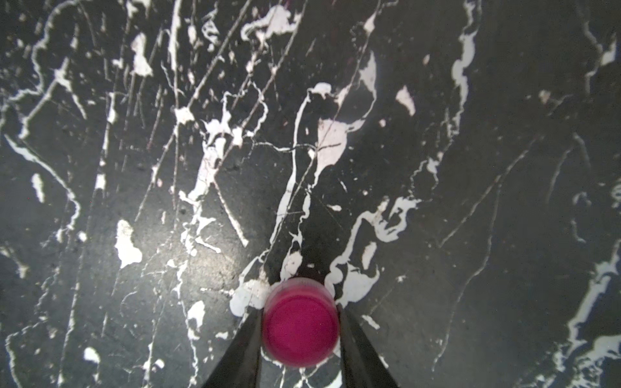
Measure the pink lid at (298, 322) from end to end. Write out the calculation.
Physical size ~ 3.0 cm
Endpoints: (263, 322), (338, 322)
Size in pixels = 338 - 263 = 75 px
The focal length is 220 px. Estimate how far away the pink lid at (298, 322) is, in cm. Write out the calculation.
Distance = focal length * physical size / size in pixels = 220 * 3.0 / 75 = 8.8 cm
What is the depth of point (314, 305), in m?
0.09
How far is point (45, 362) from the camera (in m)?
0.10
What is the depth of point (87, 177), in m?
0.09
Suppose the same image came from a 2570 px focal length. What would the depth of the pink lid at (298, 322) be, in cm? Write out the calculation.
Distance = focal length * physical size / size in pixels = 2570 * 3.0 / 75 = 102.8 cm
